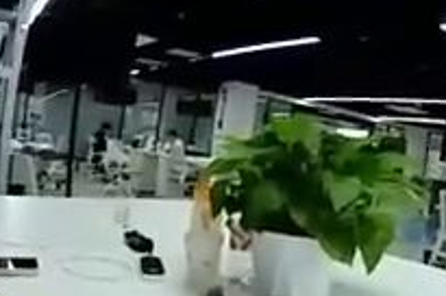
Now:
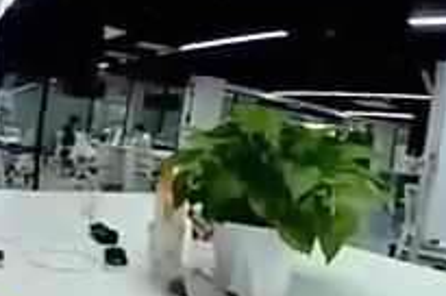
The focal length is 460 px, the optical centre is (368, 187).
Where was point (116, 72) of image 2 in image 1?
[147, 79]
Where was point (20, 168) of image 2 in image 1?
[52, 174]
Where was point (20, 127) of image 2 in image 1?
[52, 133]
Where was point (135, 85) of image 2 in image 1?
[168, 92]
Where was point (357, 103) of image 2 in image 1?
[390, 108]
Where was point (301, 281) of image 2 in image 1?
[341, 292]
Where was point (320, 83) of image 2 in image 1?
[353, 89]
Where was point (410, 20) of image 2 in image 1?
[442, 25]
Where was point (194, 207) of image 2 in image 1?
[232, 216]
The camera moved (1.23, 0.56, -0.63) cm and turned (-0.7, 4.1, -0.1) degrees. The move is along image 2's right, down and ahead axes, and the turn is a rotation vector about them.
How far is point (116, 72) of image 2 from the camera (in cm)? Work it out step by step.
In image 1: (147, 79)
Lens distortion: too large to triangulate
Depth by eye: about 491.6 cm
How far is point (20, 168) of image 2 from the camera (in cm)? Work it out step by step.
In image 1: (52, 174)
Lens distortion: too large to triangulate
Depth by eye: about 296.7 cm
